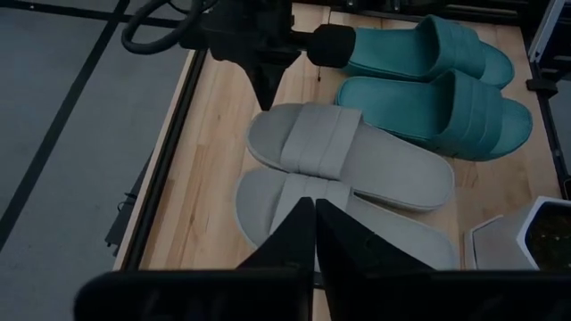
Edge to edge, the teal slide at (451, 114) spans 4.1 in.
